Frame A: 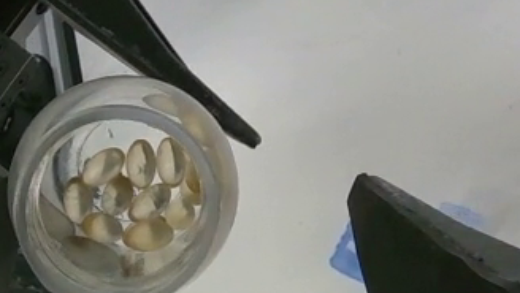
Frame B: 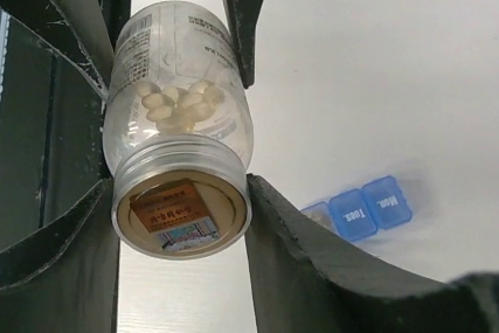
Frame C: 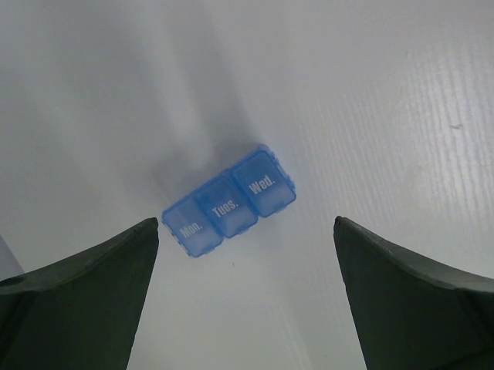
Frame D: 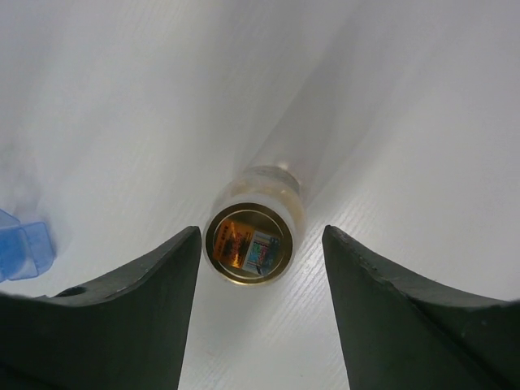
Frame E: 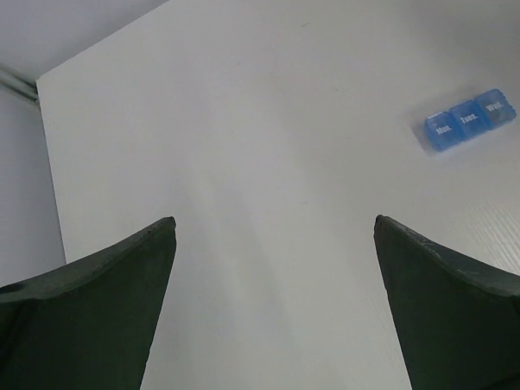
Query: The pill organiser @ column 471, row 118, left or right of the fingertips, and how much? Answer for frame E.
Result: 20.9 centimetres right
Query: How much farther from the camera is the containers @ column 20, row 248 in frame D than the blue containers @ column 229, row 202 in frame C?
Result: 3.7 centimetres
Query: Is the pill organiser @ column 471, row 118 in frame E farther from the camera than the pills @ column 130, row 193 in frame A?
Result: yes
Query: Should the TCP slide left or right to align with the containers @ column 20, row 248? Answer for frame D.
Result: left
